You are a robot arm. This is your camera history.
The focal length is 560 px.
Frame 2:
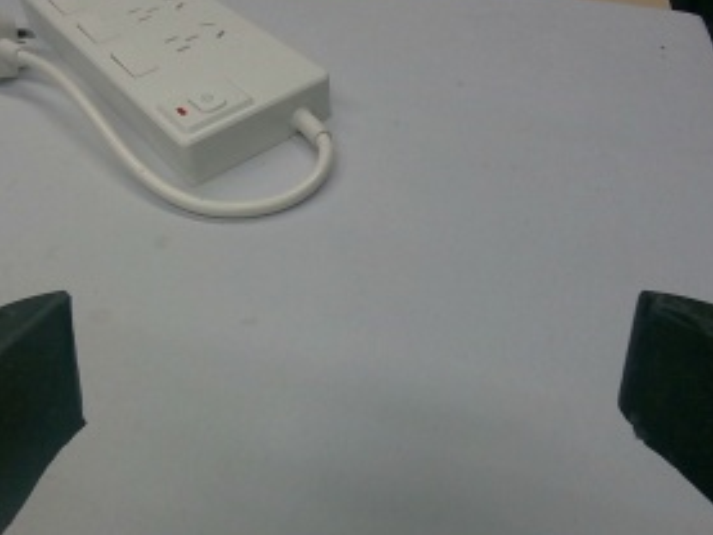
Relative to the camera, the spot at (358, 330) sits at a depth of 213 mm.
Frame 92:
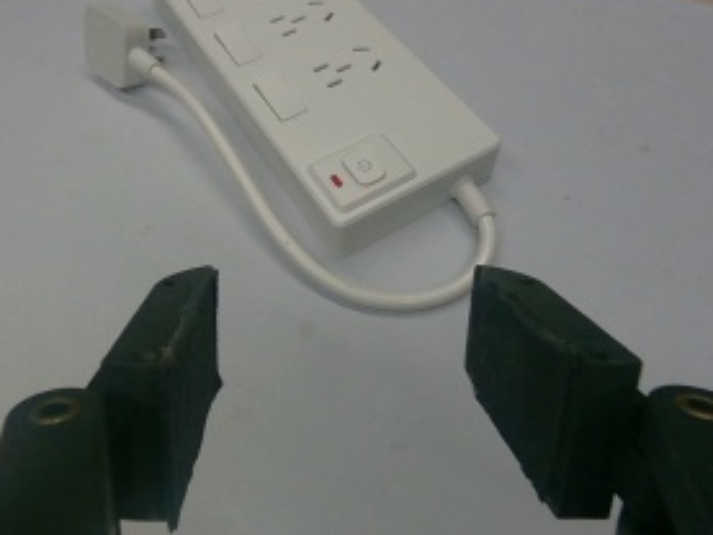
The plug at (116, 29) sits 273 mm from the camera.
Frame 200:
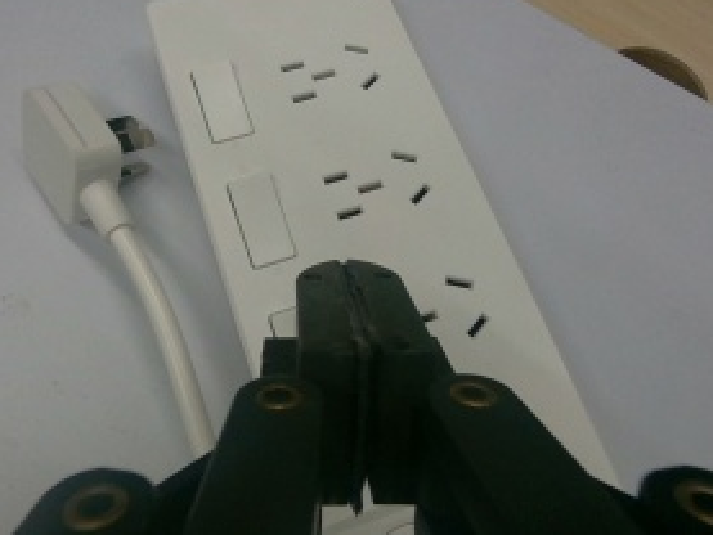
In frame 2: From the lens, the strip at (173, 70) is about 277 mm away.
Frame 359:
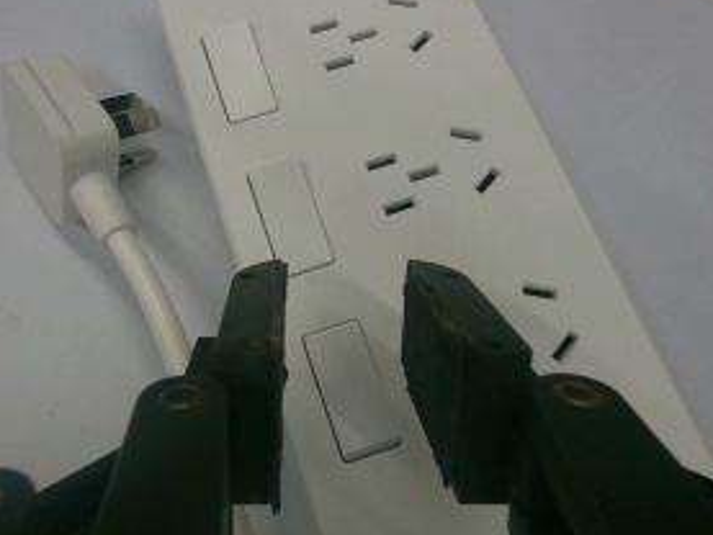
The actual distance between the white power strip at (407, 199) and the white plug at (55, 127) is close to 88 mm.
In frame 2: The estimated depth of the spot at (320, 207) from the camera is 256 mm.
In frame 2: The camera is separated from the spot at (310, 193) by 255 mm.
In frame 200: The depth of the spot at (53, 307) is 177 mm.
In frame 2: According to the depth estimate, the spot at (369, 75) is 326 mm from the camera.
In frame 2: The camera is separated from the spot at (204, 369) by 198 mm.
